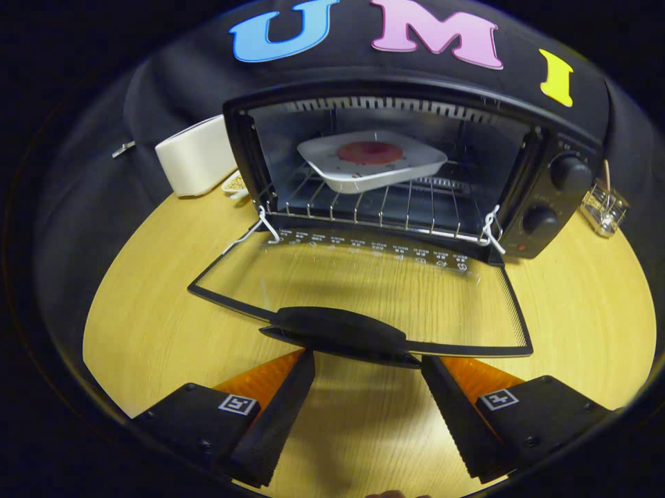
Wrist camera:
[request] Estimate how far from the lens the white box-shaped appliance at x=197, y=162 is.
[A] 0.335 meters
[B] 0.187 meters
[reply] [A]
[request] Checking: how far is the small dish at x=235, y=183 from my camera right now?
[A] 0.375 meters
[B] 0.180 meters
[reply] [A]
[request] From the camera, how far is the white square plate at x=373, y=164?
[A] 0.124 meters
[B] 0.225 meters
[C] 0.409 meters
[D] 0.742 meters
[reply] [B]
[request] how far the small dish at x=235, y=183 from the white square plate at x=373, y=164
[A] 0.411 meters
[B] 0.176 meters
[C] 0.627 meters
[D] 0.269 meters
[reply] [D]
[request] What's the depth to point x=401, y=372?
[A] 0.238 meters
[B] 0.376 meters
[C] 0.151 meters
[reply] [C]
